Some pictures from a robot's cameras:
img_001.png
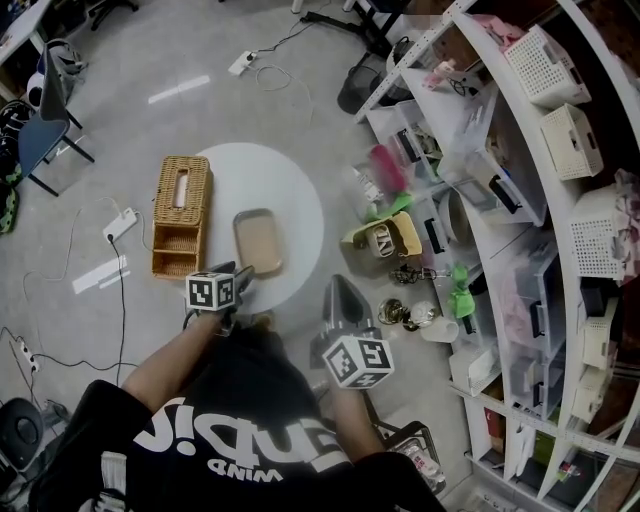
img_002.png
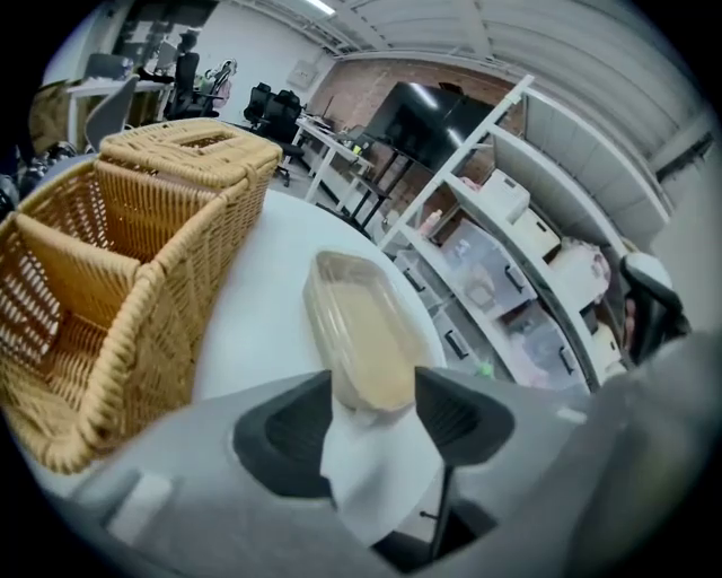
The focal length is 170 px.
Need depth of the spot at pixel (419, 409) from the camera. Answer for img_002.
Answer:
0.084 meters.
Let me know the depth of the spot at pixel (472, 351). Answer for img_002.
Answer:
0.761 meters.
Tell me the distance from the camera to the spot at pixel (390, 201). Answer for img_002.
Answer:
1.732 meters.
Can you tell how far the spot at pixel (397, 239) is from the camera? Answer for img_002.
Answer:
1.363 meters.
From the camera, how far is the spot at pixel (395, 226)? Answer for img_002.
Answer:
1.071 meters.
